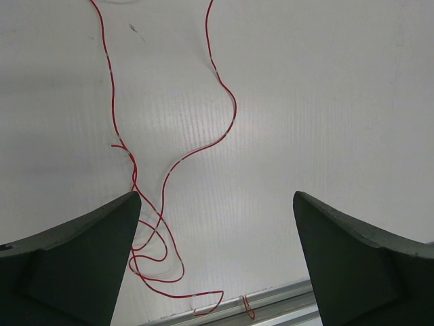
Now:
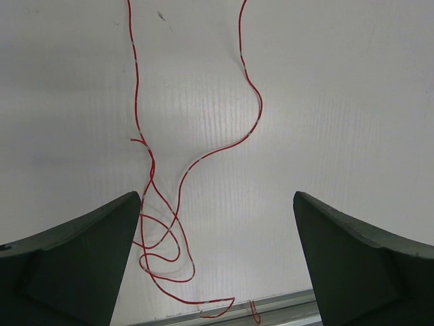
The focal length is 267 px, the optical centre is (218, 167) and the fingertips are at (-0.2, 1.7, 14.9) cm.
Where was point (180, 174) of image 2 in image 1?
[162, 176]
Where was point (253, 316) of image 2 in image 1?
[248, 313]
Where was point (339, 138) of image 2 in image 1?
[313, 132]
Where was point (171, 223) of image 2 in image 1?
[156, 224]
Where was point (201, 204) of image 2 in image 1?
[185, 204]
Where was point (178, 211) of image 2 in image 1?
[162, 212]
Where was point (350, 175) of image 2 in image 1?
[327, 168]
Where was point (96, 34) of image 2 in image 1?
[72, 49]
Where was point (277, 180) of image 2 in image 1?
[258, 177]
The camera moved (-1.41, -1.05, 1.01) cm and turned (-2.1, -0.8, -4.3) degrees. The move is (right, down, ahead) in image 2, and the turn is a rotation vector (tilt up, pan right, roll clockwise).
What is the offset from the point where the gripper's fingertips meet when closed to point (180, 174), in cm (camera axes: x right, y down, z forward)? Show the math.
Match in image 1: (162, 176)
Lens distortion: small
With the camera's turn undone = (162, 176) rotated by (2.1, 0.8, 4.3) degrees = (166, 162)
Disparity in x = 166 - 180 = -14 px
Pixels from centre = 166 - 218 = -52 px
Depth = (focal length × move right - pixels from centre × move ahead) / disparity = (267 × (-1.41) - (-52) × 1.01) / (-14) = (-376.47 - (-52.52)) / (-14) = -323.95 / (-14) = 23.1 cm
Right of the camera = (x - centre x) × depth / focal length = (180 - 218) × 23.1 / 267 = -3.3 cm
Down from the camera = (y - centre y) × depth / focal length = (174 - 167) × 23.1 / 267 = 0.6 cm
From the fingertips = (right, down, depth) - fingertips = (-3.3, 0.6, 23.1) - (-0.2, 1.7, 14.9) = (-3.1, -1.1, 8.2) cm
Between the fingers? no
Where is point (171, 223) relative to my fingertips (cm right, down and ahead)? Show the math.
Match in image 1: (156, 224)
Lens distortion: small
With the camera's turn undone = (156, 224) rotated by (2.1, 0.8, 4.3) degrees = (157, 209)
Disparity in x = 157 - 171 = -14 px
Pixels from centre = 157 - 218 = -61 px
Depth = (focal length × move right - pixels from centre × move ahead) / disparity = (267 × (-1.41) - (-61) × 1.01) / (-14) = (-376.47 - (-61.61)) / (-14) = -314.86 / (-14) = 22.5 cm
Right of the camera = (x - centre x) × depth / focal length = (171 - 218) × 22.5 / 267 = -4.0 cm
Down from the camera = (y - centre y) × depth / focal length = (223 - 167) × 22.5 / 267 = 4.7 cm
From the fingertips = (right, down, depth) - fingertips = (-4.0, 4.7, 22.5) - (-0.2, 1.7, 14.9) = (-3.8, 3.0, 7.6) cm
Between the fingers? no
